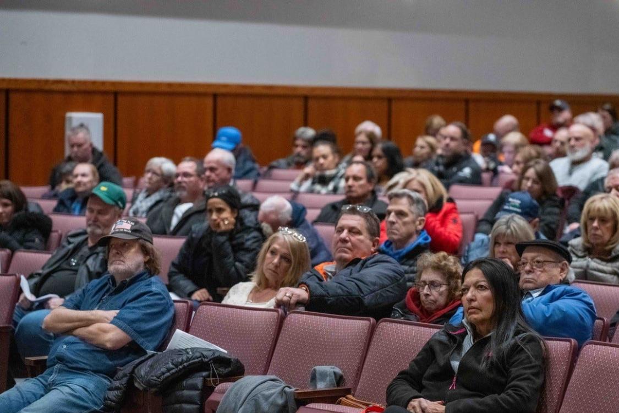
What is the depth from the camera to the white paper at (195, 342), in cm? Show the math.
Edge pixels: (166, 348), (227, 351)
Real size parallel to the image plane ≈ 25.5 cm
Size in the image = √((227 - 166)² + (351 - 348)²) = 61 px
Focal length ≈ 1910 px
Depth = focal length · real size / size in the image = 1910 · 25.5 / 61 = 798.4 cm
